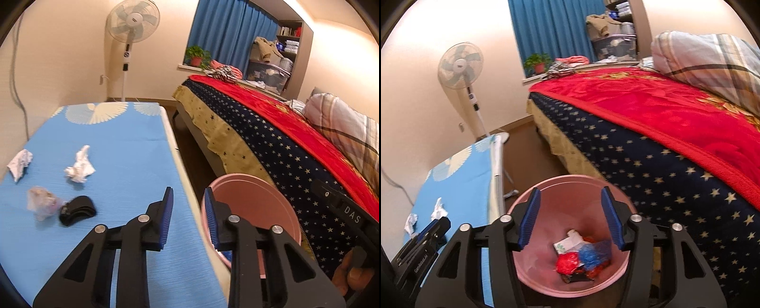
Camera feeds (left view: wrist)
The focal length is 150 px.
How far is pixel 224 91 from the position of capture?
59.1cm

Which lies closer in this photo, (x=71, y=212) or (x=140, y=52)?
(x=71, y=212)

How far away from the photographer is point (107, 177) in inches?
9.33

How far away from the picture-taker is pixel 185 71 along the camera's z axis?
56.06 inches

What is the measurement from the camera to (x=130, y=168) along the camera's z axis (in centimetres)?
26.9

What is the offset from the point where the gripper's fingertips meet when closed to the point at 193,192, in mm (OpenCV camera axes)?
(6, 32, 124)

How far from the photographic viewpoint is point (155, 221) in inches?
3.04

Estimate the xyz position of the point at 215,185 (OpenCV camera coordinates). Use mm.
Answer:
(51, 60, 290)

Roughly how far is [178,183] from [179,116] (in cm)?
120.4

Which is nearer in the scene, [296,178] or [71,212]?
[71,212]

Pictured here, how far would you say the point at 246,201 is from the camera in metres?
0.36

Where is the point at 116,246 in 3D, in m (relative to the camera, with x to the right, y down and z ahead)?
(-0.041, 0.051, 0.062)

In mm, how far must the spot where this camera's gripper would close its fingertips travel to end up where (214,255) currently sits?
116

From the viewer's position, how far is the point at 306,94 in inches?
74.13

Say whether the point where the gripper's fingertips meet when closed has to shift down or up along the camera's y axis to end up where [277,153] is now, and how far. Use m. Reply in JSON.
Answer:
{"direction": "up", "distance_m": 0.039}

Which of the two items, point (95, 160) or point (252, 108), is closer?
point (95, 160)

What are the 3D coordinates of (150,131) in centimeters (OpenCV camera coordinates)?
(-10.7, -6.5, 38.9)

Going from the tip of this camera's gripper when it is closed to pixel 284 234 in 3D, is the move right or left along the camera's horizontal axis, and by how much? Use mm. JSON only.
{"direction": "right", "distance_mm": 52}

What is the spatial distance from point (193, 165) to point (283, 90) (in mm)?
2242

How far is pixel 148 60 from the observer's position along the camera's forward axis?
1.21 metres

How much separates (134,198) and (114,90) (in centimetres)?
146.9

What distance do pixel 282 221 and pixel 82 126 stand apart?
0.62m

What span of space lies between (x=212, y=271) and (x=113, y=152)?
0.30 metres

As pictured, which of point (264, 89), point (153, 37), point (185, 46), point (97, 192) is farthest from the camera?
point (264, 89)

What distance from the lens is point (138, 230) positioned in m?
0.07

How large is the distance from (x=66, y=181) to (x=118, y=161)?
0.394ft

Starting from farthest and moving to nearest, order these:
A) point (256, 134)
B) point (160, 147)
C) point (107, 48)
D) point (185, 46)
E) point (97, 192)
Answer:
point (185, 46) > point (107, 48) > point (256, 134) > point (160, 147) > point (97, 192)
